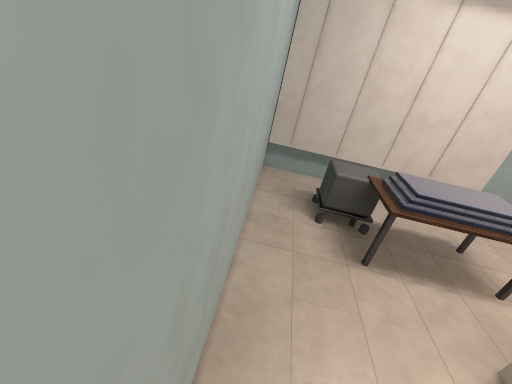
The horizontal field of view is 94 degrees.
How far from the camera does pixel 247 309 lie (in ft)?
6.29

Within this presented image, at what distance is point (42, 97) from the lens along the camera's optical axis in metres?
0.15

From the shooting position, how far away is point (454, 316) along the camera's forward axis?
2265mm

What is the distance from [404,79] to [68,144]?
4318mm

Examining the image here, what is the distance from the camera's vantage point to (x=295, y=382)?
154.1cm

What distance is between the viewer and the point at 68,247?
20.5 centimetres

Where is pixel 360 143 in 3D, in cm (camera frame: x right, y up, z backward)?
(173.1, 80.3, -398.2)

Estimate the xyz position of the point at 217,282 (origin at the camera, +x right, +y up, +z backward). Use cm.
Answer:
(-24.1, -56.7, -150.7)

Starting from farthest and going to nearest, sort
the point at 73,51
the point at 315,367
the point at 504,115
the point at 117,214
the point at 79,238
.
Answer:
the point at 504,115 → the point at 315,367 → the point at 117,214 → the point at 79,238 → the point at 73,51

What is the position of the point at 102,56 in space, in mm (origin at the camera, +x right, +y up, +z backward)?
(-123, 108, -192)

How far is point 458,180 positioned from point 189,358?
15.814 ft

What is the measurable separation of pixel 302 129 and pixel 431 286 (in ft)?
8.98

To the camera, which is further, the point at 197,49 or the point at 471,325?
the point at 471,325

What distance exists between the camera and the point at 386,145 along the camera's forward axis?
393.8 cm

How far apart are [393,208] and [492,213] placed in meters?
0.95

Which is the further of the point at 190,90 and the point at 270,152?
the point at 270,152

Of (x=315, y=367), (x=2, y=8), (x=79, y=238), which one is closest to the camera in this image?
(x=2, y=8)

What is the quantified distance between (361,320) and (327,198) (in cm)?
144.7

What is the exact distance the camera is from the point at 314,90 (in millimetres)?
3713

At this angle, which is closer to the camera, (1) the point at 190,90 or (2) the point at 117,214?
(2) the point at 117,214

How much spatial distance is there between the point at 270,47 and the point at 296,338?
76.55 inches

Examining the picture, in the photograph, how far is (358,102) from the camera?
145.79 inches

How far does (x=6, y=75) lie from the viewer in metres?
0.13
